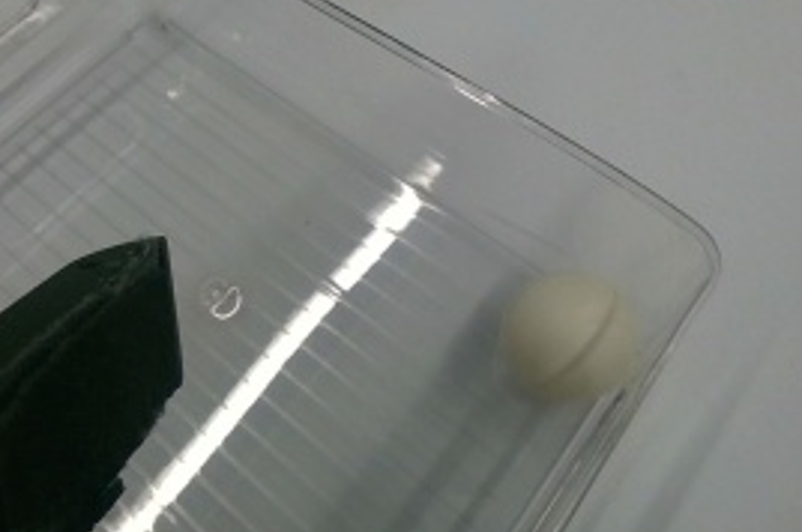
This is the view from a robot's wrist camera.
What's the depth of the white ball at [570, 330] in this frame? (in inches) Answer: 7.1in
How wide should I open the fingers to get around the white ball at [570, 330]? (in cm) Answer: 3.8cm
